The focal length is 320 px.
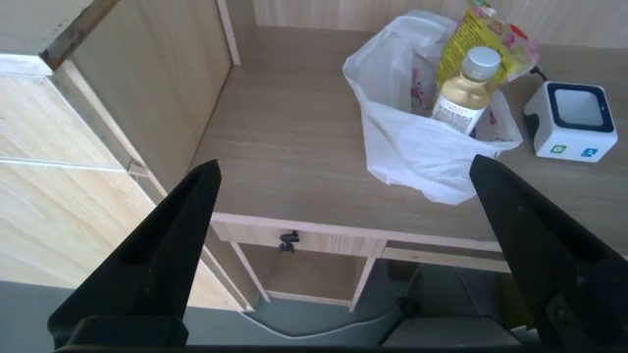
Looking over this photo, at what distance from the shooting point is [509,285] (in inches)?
41.10

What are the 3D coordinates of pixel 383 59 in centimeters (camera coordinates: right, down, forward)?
(12.3, -21.8, 57.5)

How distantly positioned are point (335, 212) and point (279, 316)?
721mm

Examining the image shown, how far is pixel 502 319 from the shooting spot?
1.050 m

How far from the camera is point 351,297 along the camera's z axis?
38.57 inches

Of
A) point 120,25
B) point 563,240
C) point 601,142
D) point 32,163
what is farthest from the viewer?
point 601,142

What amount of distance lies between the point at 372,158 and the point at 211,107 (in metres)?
0.299

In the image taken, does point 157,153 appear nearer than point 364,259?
Yes

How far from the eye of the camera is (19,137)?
1.117 ft

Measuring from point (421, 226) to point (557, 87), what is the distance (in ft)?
1.068

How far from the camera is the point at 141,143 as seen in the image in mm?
381

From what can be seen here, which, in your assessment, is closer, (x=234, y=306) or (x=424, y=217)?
(x=424, y=217)

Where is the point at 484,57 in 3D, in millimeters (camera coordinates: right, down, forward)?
(201, -148, 382)

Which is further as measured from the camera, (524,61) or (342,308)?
(342,308)

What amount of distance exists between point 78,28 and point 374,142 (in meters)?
0.359

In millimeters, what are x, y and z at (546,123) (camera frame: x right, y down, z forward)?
(360, -93, 502)

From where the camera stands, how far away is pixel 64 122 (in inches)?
12.16

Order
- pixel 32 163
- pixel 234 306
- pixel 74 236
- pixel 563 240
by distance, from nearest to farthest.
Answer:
pixel 563 240 → pixel 32 163 → pixel 74 236 → pixel 234 306

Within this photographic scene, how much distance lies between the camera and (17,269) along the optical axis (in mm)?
904

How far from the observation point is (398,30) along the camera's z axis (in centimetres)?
53.7

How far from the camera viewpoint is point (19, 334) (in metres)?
1.047

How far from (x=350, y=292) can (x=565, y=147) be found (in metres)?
0.681

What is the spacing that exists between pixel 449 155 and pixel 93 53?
16.13 inches
